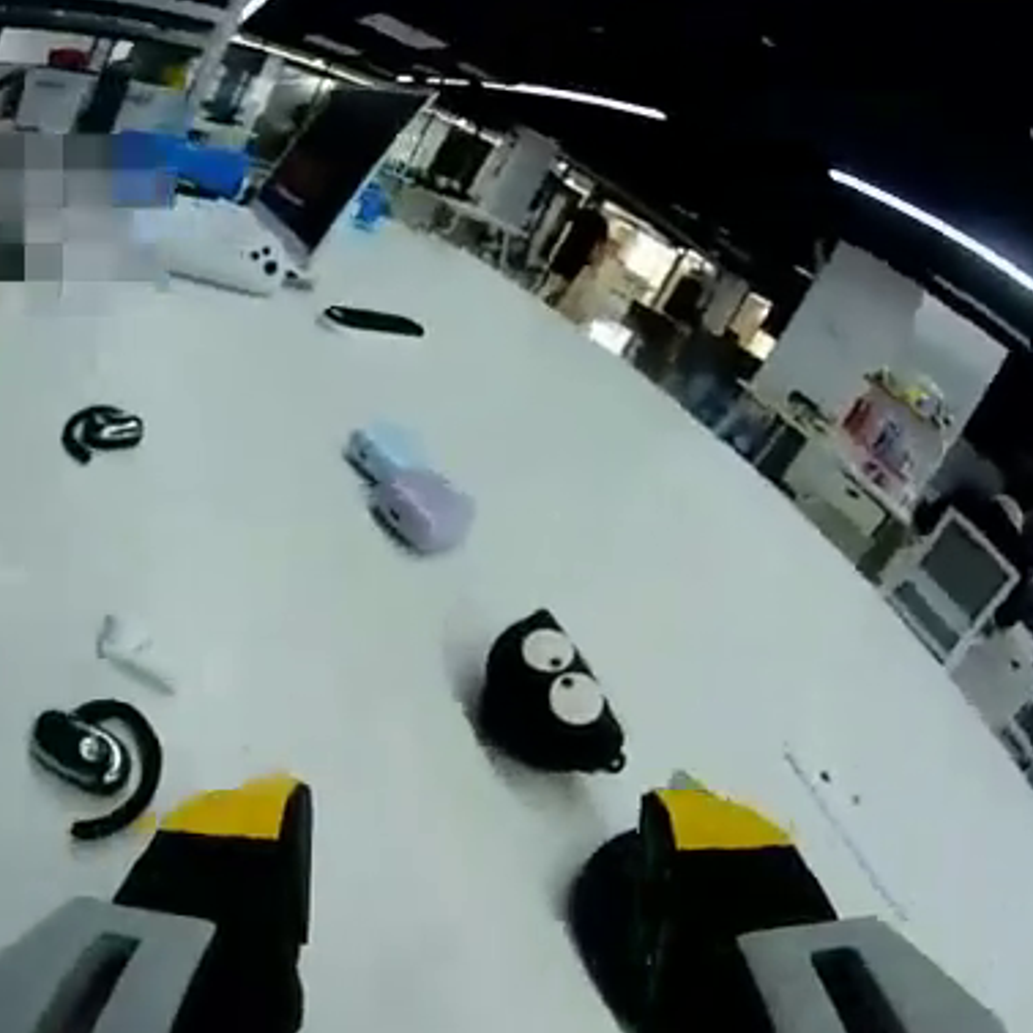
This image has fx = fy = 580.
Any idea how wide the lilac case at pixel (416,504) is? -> about 5.0 centimeters
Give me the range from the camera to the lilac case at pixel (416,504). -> about 29.8 centimeters
